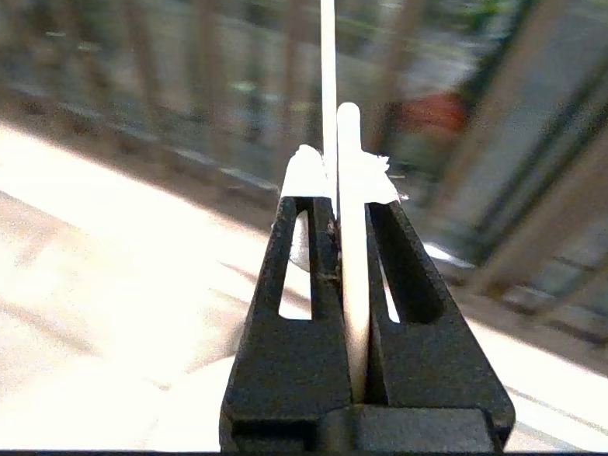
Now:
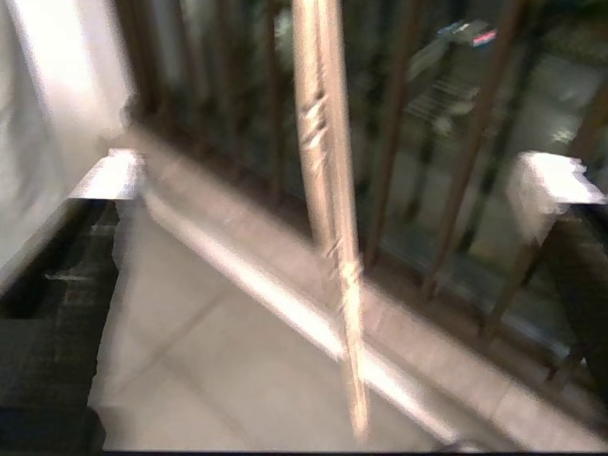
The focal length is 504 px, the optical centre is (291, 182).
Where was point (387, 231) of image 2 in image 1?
[178, 144]
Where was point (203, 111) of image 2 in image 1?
out of view
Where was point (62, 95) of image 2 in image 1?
out of view
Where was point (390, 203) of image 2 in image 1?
[170, 119]
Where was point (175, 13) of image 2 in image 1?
out of view
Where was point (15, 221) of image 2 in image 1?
out of view
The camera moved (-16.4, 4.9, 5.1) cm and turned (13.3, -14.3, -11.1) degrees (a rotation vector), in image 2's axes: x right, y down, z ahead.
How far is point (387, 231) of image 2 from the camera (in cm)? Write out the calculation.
Same point in image 1: (178, 144)
Lens distortion: small
Corrected for the turn = (178, 144) rotated by (-13.3, 14.3, 11.1) degrees = (303, 252)
Parallax in x = 303 − 387 = -84 px
Pixels from centre = 303 − 291 = 12 px
Depth = (focal length × move right − pixels from centre × move ahead) ÷ parallax = (504 × (-16.4) − 12 × 5.1) ÷ (-84) = (-8265.6 − 61.2) ÷ (-84) = -8326.8 ÷ (-84) = 99.1 cm
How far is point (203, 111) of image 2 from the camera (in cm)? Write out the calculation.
Same point in image 1: out of view, so can't triangulate
Estimated depth ≈ 121.1 cm
